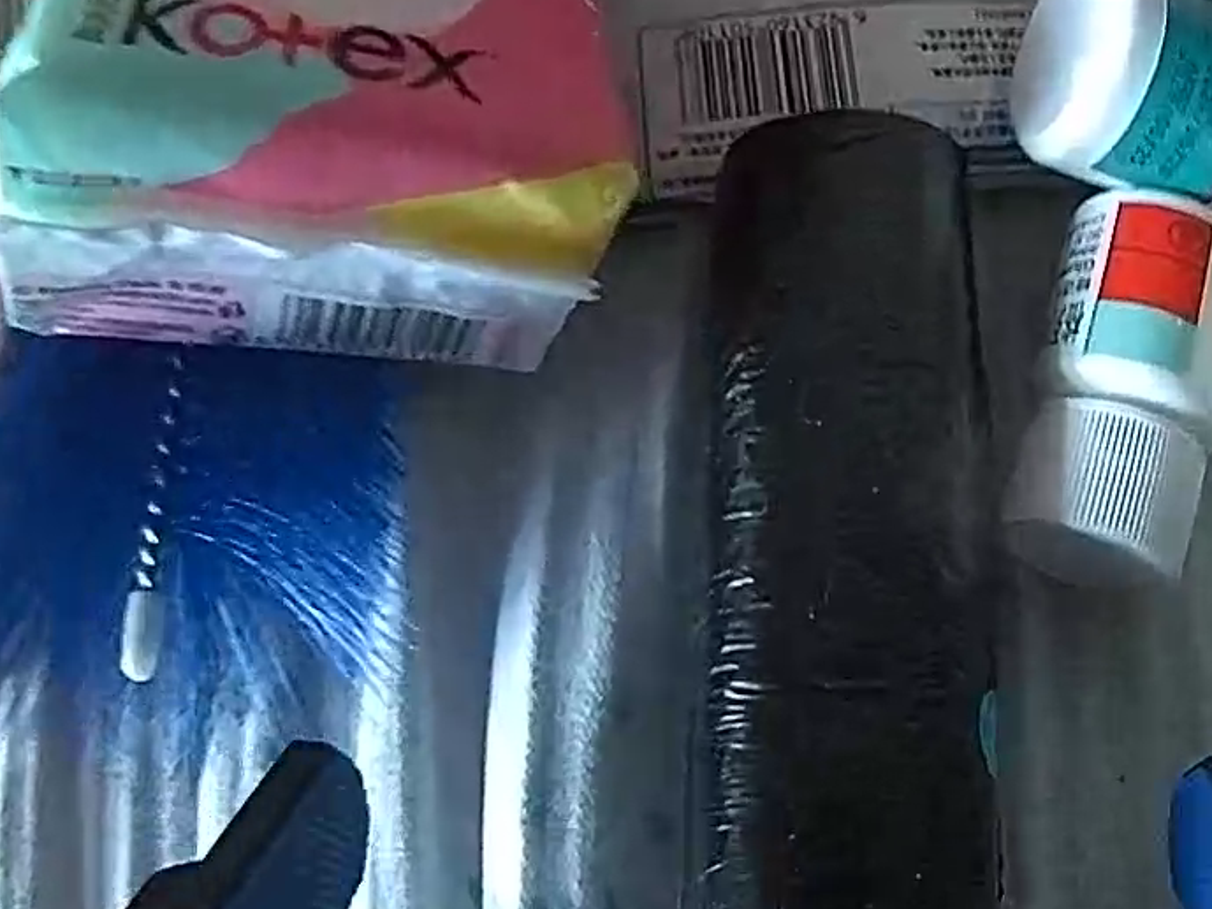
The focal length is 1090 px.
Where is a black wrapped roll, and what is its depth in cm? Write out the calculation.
Pixel: (839, 679)
Opposite edges: (696, 746), (990, 752)
Span in the image = sqrt((990 - 696)**2 + (752 - 746)**2) = 294 px
True span ~ 3.2 cm
Depth = focal length * true span / span in the image = 1090 * 3.2 / 294 = 11.9 cm
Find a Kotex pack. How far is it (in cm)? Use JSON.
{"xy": [303, 99], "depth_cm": 10.4}
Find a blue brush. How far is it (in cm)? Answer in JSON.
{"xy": [162, 486], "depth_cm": 13.2}
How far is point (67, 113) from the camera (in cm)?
9.0
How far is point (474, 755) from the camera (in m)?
0.135
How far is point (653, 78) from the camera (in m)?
0.160
